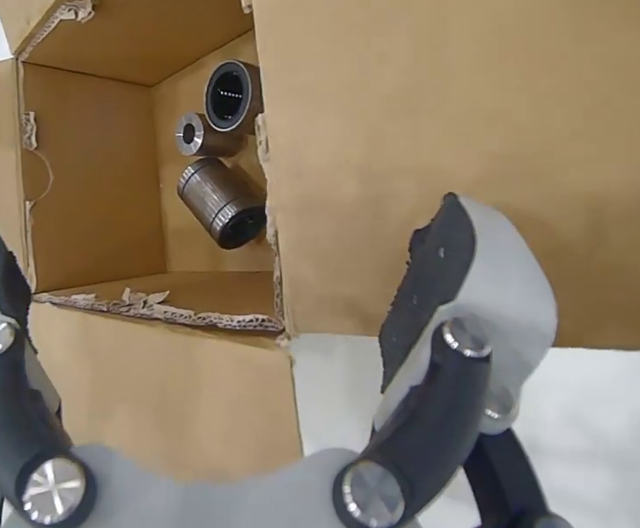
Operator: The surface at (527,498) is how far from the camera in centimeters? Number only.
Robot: 8.6
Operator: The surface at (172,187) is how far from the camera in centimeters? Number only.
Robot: 44.2
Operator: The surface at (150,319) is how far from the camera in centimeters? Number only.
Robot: 23.0
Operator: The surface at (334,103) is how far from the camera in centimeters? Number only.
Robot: 15.3
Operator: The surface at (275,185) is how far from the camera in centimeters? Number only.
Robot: 17.2
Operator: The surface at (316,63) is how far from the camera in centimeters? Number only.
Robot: 15.3
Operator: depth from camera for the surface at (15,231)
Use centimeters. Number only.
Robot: 34.4
